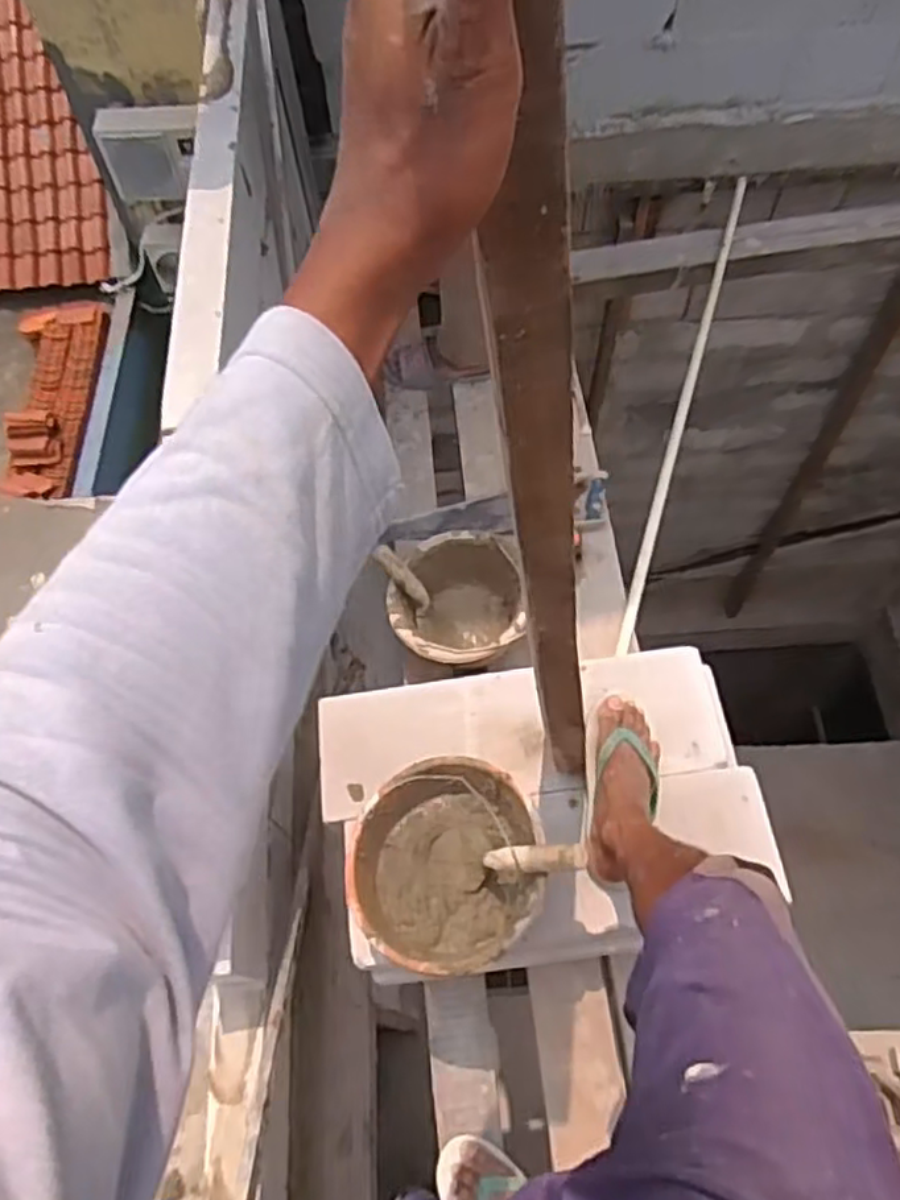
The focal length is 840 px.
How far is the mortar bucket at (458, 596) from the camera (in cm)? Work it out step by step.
Edge pixels: (385, 599), (523, 599)
True size ≈ 25.2 cm
Size in the image = 523 − 385 = 138 px
Distance from the camera = focal length × true size / size in the image = 840 × 25.2 / 138 = 153.4 cm
